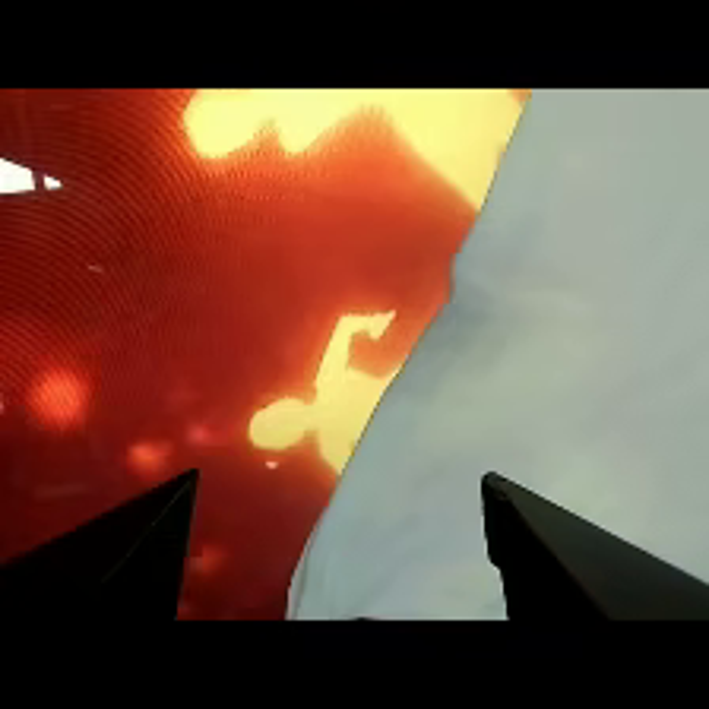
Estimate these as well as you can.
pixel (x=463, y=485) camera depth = 36.9 centimetres
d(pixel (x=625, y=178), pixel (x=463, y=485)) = 16.2 centimetres
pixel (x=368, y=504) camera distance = 35.6 centimetres
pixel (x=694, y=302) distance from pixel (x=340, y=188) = 20.8 centimetres
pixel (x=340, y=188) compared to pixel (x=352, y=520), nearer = pixel (x=340, y=188)
